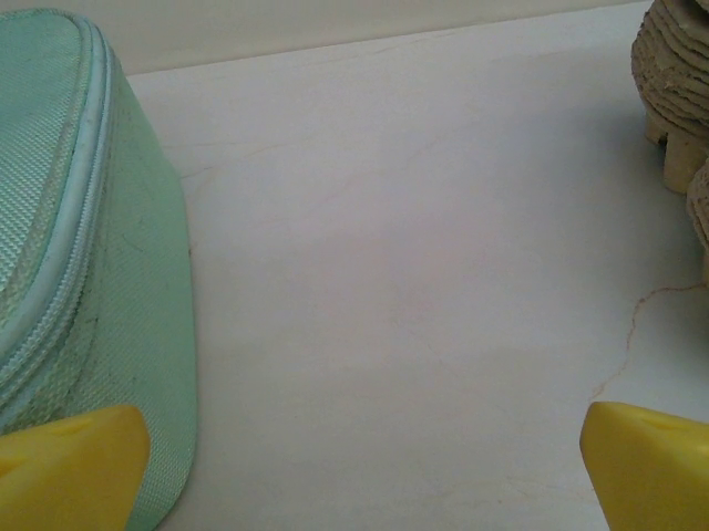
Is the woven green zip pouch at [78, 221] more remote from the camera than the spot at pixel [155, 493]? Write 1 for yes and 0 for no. 0
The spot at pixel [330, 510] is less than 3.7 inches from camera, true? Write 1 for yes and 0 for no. 0
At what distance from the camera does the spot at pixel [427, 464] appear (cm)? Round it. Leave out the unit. 15
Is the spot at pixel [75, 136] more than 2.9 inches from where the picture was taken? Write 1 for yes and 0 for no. 1
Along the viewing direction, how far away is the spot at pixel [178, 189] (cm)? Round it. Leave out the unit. 24
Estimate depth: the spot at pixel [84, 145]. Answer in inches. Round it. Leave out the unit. 5
